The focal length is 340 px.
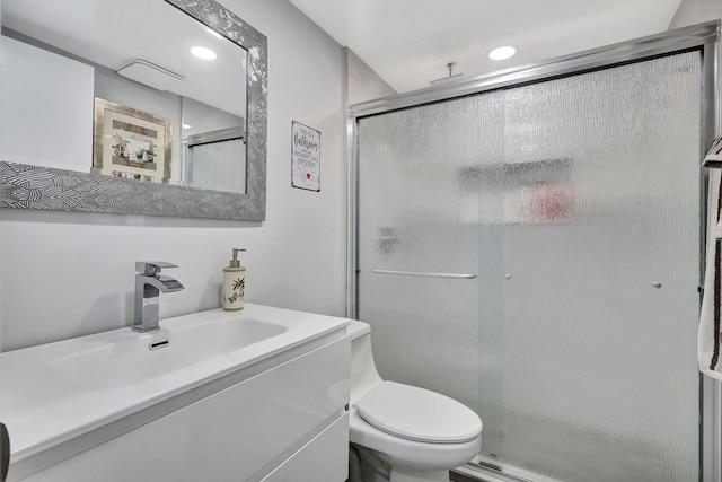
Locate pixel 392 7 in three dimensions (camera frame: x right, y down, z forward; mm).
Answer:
(139, -1047, 1544)

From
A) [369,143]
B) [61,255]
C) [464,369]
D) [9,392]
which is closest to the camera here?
[9,392]

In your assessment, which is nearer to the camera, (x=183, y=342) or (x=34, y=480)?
(x=34, y=480)

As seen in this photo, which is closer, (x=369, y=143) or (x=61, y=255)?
(x=61, y=255)

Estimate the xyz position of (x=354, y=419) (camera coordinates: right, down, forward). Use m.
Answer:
(-0.02, 0.66, 1.28)

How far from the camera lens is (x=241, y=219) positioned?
1.28m

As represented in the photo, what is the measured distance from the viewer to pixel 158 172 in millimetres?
1019

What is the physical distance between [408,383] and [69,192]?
5.09 feet

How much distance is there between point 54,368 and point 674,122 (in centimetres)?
190

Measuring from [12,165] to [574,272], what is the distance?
1.73m

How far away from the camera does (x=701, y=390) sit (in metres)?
1.16

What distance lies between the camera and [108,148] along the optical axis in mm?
905

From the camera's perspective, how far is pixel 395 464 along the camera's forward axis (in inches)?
48.0

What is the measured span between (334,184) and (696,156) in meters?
1.45

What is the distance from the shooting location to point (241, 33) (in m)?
1.28

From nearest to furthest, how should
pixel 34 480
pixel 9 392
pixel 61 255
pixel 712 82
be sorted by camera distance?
pixel 34 480 → pixel 9 392 → pixel 61 255 → pixel 712 82

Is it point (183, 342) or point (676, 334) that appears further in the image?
point (676, 334)

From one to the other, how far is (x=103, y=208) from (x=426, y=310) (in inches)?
52.5

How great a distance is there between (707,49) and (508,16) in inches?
30.1

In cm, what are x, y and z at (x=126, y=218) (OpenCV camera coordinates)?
(-65, -6, 95)

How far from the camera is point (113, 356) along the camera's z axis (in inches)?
31.4

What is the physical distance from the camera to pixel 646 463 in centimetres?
125

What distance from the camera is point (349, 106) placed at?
1900mm
